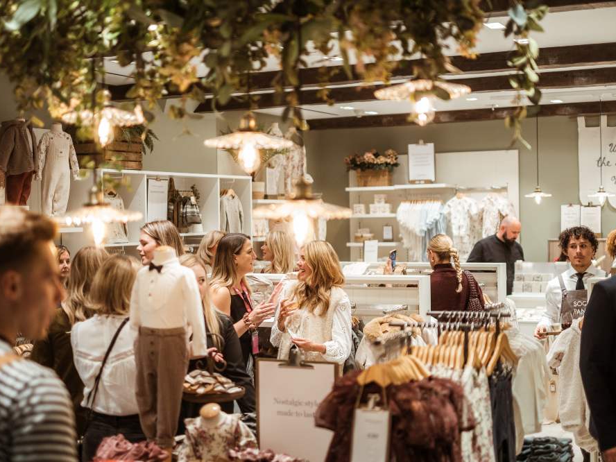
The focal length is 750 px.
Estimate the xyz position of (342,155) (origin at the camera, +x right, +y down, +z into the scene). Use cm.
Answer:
(59, -130, 1287)

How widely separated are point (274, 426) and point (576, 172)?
968 cm

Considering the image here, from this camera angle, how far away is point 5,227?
1.50 meters

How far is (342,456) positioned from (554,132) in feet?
33.3

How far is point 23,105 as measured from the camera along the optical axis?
196 cm

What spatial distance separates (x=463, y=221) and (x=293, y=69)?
9.90 m

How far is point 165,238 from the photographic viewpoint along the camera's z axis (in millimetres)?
4764

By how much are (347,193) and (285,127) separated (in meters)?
1.83

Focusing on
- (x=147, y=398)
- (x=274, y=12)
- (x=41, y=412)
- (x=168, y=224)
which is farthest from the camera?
(x=168, y=224)

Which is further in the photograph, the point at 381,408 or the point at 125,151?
the point at 125,151

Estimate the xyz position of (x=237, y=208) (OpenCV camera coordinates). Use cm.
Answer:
(-86, -27, 911)

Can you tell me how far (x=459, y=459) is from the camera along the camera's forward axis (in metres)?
2.30

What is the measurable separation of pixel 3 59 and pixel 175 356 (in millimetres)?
1142

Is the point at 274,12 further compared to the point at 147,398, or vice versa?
the point at 147,398

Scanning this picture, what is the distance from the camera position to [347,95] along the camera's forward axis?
892 centimetres

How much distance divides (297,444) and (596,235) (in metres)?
9.42

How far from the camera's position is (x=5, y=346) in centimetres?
149

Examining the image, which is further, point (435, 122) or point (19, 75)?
point (435, 122)

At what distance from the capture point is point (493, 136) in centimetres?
1186

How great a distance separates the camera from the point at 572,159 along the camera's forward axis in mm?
11377

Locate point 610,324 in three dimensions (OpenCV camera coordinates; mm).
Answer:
(1110, 343, 2778)

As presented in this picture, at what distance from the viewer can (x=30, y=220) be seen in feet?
5.04

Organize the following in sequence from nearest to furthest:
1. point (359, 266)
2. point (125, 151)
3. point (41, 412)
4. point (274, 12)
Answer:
point (41, 412), point (274, 12), point (359, 266), point (125, 151)
